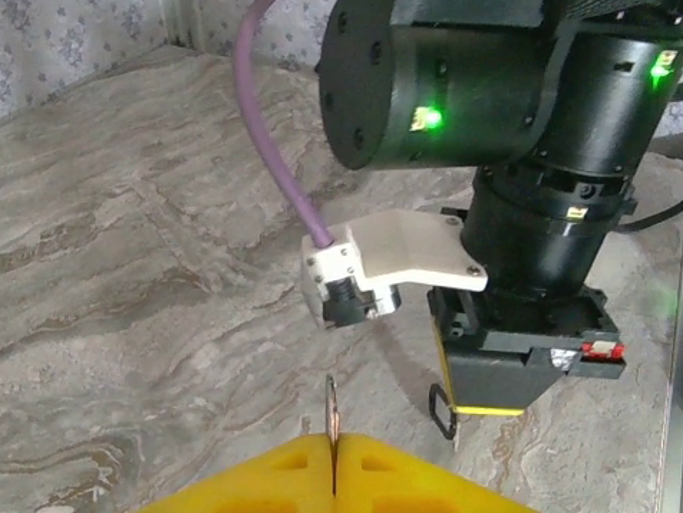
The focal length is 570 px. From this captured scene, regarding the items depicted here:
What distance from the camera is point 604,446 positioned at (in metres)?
0.34

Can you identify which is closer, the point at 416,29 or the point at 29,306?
the point at 416,29

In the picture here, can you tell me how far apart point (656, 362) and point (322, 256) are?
289 millimetres

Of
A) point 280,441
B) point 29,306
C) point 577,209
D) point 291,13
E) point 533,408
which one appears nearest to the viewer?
point 577,209

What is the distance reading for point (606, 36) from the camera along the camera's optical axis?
7.01 inches

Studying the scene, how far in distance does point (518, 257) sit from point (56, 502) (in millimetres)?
279

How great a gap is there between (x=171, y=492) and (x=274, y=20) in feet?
2.30

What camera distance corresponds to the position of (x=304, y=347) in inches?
15.61

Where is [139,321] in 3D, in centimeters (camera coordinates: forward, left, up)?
(41.1, 14.9, -4.8)

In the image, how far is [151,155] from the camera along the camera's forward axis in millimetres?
587

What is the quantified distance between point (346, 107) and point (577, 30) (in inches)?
2.99

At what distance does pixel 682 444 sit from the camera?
13.57 inches

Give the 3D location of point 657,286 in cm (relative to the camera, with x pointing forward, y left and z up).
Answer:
(45.0, -25.0, -2.4)

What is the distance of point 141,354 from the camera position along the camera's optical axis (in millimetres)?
387

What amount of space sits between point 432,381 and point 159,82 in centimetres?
55.6

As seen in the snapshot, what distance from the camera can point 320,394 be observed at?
36.7cm

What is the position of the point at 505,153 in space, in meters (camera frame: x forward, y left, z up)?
(0.185, -0.053, 0.034)

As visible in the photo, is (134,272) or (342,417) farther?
(134,272)

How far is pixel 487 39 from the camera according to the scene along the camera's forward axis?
166 mm

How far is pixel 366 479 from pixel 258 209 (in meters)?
0.46

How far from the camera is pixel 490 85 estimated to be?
0.17 meters

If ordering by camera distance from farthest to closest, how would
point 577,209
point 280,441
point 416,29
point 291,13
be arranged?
1. point 291,13
2. point 280,441
3. point 577,209
4. point 416,29

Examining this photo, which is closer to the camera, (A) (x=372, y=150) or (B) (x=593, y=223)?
(A) (x=372, y=150)
